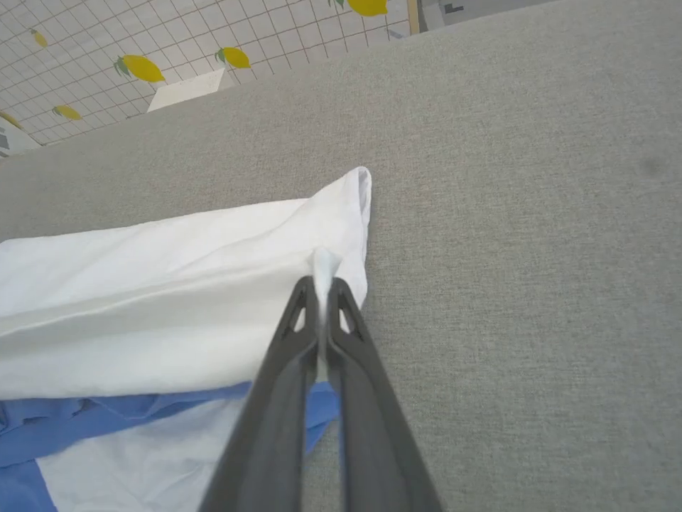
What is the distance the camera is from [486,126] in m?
0.26

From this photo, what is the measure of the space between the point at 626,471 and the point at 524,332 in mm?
67

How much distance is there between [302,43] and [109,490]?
899mm

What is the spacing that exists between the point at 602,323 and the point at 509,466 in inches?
3.25

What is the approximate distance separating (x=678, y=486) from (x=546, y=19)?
34.4cm

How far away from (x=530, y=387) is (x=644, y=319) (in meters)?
0.07

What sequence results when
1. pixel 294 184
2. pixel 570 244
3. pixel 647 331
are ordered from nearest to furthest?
pixel 647 331 < pixel 570 244 < pixel 294 184

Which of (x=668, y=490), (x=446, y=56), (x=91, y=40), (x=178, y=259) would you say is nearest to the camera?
(x=668, y=490)

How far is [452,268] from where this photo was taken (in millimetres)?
210

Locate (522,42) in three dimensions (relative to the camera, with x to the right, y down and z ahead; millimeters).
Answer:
(151, -179, 300)

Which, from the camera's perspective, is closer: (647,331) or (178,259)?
(647,331)

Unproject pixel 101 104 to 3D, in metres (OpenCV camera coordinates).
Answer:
(-0.721, -0.457, 0.975)

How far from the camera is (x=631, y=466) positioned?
5.96 inches

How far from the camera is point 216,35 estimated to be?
80.0 cm

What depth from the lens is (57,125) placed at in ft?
3.42

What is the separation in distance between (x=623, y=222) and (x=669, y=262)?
29 mm

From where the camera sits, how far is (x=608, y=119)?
0.781 ft

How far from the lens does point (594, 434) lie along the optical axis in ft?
0.52

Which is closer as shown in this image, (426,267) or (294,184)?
(426,267)

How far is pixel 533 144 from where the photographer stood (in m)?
0.24

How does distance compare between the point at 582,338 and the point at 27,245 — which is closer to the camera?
the point at 582,338

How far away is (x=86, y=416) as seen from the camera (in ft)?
0.71

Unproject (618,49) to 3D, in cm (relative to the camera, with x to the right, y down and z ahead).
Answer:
(20.8, -15.5, 27.1)
